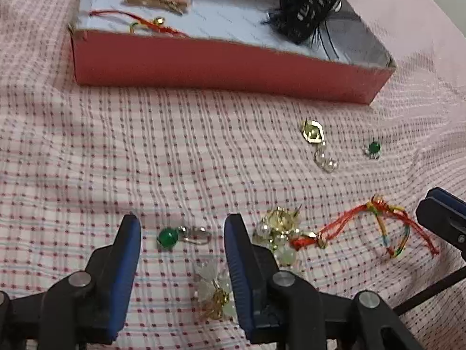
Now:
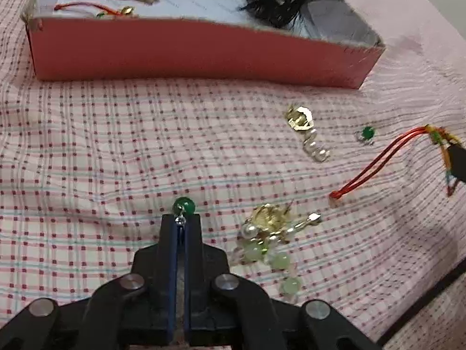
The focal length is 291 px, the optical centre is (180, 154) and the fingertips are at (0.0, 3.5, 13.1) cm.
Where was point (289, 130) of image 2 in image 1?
[302, 142]
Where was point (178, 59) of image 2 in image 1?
[207, 74]
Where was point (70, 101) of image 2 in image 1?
[108, 106]
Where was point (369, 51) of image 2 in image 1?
[380, 72]
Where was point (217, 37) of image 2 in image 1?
[243, 57]
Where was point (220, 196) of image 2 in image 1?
[239, 199]
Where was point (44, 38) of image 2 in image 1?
[88, 49]
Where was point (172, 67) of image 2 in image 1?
[201, 81]
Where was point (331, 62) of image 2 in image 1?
[344, 81]
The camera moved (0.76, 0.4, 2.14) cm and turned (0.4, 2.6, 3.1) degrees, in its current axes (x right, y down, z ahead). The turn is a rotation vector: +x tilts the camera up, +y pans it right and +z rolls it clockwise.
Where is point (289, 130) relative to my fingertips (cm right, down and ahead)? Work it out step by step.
In image 1: (302, 142)
Lens distortion: small
Corrected for the turn = (302, 142) rotated by (-0.4, -2.6, -3.1) degrees = (286, 138)
Disparity in y = 138 − 130 = 8 px, too small to triangulate
Depth by eye ≈ 17.6 cm
Right of the camera ≈ 6.9 cm
Down from the camera ≈ -1.5 cm
Offset = (right, down, depth) − fingertips = (6.9, -1.5, 17.6) − (0.0, 3.5, 13.1) = (6.9, -5.0, 4.5) cm
Is that point where the fingertips would close? no
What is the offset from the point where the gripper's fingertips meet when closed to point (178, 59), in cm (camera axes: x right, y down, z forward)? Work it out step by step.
In image 1: (207, 74)
Lens distortion: small
Corrected for the turn = (207, 74) rotated by (-0.4, -2.6, -3.1) degrees = (189, 75)
Disparity in y = 75 − 59 = 16 px
Pixels from centre = 75 − 154 = -79 px
Depth = (focal length × move down − pixels from centre × move ahead) ÷ disparity = (291 × 0.4 − (-79) × 2.14) ÷ 16 = (116.4 − (-169.06)) ÷ 16 = 285.46 ÷ 16 = 17.8 cm
Right of the camera ≈ -0.1 cm
Down from the camera ≈ -6.0 cm
Offset = (right, down, depth) − fingertips = (-0.1, -6.0, 17.8) − (0.0, 3.5, 13.1) = (-0.1, -9.5, 4.7) cm
Is that point where the fingertips would close? no
